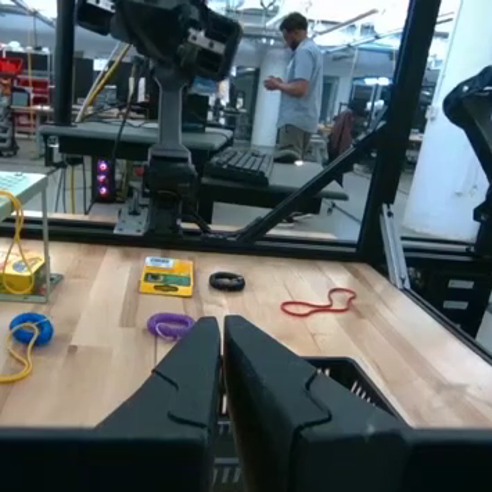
Prompt: Turned upside down by a half turn, would the image show the purple coil in its right half?
Response: yes

Prompt: Cutting the print down the middle and keeping only the left piece, would you still have most of the purple coil?
Response: yes

Prompt: Where, right or left, would the basket at (x=351, y=374) be in a left-right mirrored copy of the picture?
Response: left

